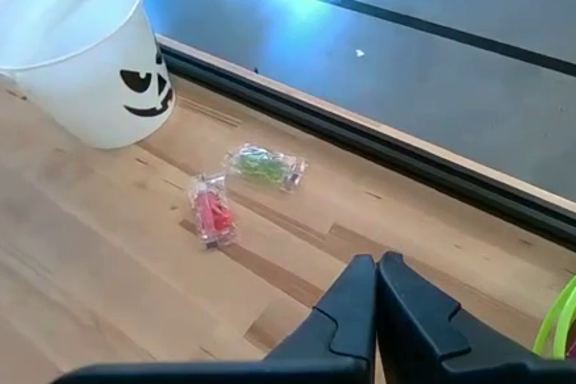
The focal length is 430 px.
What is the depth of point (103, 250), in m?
0.361
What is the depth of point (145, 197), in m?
0.389
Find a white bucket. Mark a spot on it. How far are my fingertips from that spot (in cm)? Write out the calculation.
Where the fingertips would meet: pixel (379, 271), depth: about 10.9 cm
White bucket: pixel (62, 36), depth: about 42.3 cm
Forward = object depth - fingertip depth = 42.3 - 10.9 = 31.4 cm
Right of the fingertips: about -28.7 cm
Down from the fingertips: about -18.1 cm
Distance = sqrt(forward^2 + right^2 + down^2) = sqrt(31.4^2 + (-28.7)^2 + (-18.1)^2) = 46.2 cm
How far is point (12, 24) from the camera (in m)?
0.386
